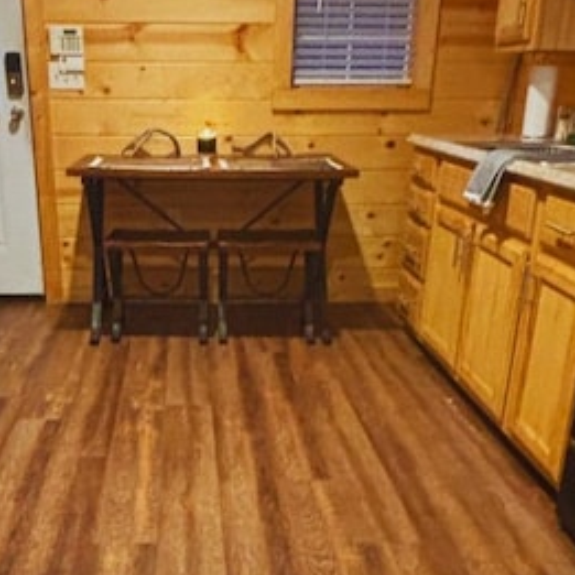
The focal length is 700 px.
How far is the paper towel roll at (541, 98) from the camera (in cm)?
301.0
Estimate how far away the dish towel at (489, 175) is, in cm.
241.5
